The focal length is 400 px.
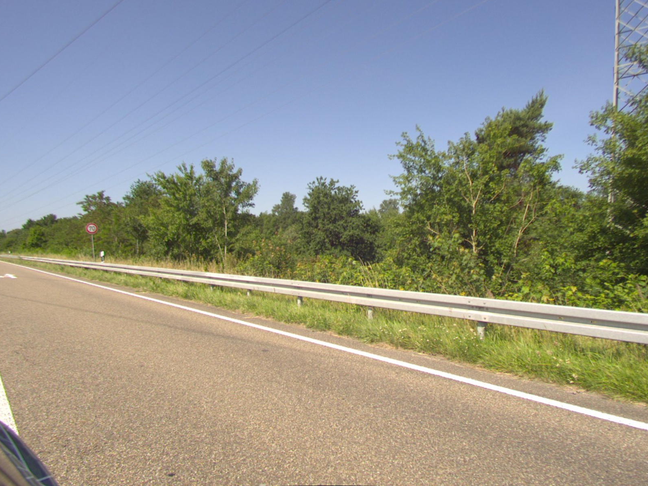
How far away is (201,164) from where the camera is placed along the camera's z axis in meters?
22.6

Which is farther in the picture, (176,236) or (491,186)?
(176,236)

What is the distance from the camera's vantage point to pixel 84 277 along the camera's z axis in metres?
20.6

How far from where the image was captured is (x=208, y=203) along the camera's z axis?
22255 millimetres

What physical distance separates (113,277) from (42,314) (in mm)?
8412

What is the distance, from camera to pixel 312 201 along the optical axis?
38683 mm

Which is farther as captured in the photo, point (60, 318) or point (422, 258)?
point (422, 258)

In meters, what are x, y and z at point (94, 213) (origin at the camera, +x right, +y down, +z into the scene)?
(-29.32, -3.71, 52.35)

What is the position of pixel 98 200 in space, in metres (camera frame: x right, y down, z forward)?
(-29.48, -5.41, 53.57)

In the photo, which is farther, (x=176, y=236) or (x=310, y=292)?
(x=176, y=236)

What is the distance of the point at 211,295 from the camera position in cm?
1073

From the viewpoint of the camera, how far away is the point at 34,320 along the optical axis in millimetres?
8465

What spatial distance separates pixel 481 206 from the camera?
13.0 m

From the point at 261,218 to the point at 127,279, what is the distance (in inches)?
350

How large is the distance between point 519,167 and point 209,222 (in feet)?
52.5

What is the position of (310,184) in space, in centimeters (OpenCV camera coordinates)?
(-134, -547, 3899)

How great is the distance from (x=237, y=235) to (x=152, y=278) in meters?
8.00

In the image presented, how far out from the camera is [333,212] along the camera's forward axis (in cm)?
3580

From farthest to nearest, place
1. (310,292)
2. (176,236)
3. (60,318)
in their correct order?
1. (176,236)
2. (60,318)
3. (310,292)

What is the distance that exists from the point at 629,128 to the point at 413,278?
5.50 metres

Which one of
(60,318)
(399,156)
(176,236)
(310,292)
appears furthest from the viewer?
(176,236)

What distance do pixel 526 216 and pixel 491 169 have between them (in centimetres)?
181

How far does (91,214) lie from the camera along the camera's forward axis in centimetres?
5276
